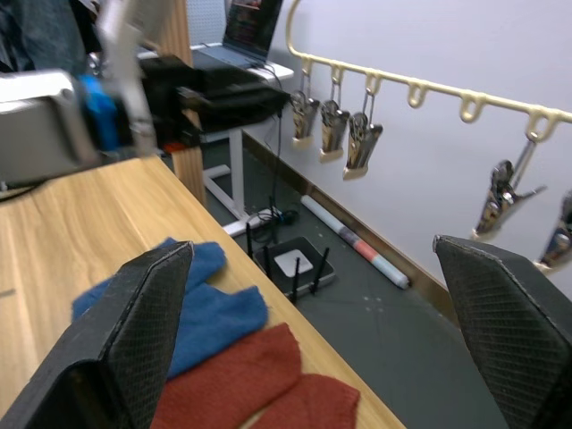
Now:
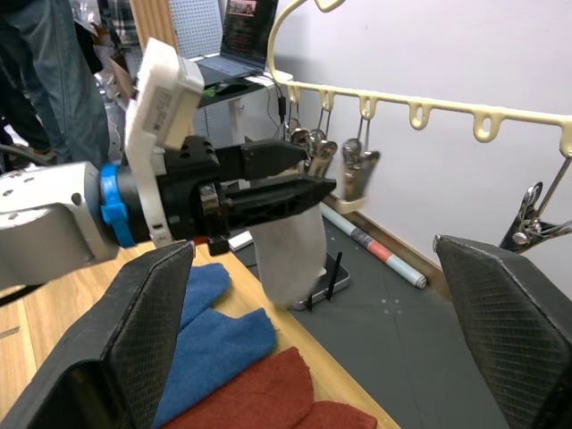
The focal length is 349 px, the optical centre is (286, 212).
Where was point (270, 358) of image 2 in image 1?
[261, 332]
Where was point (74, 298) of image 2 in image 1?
[70, 267]
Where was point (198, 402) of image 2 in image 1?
[191, 368]
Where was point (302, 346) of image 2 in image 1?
[292, 323]
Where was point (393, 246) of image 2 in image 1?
[379, 246]
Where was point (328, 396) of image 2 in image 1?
[315, 369]
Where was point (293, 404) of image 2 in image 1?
[282, 374]
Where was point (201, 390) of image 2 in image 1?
[194, 356]
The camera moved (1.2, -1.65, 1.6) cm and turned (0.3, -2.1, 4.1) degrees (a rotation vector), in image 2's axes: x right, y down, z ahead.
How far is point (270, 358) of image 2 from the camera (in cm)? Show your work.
Match in image 1: (261, 332)
Lens distortion: small
With the camera's turn undone = (261, 332) rotated by (-0.3, 2.1, -4.1) degrees = (282, 335)
Shift in y = 335 - 358 = -23 px
Pixels from centre = 335 - 212 = 123 px
Depth = (focal length * move down - pixels from centre * move ahead) / shift = (349 * (-1.65) - 123 * 1.6) / (-23) = (-575.85 - 196.8) / (-23) = -772.65 / (-23) = 33.6 cm
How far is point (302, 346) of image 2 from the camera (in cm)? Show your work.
Match in image 1: (292, 323)
Lens distortion: small
With the camera's turn undone = (292, 323) rotated by (-0.3, 2.1, -4.1) degrees = (313, 324)
Shift in y = 324 - 346 = -22 px
Pixels from centre = 324 - 212 = 112 px
Depth = (focal length * move down - pixels from centre * move ahead) / shift = (349 * (-1.65) - 112 * 1.6) / (-22) = (-575.85 - 179.2) / (-22) = -755.05 / (-22) = 34.3 cm
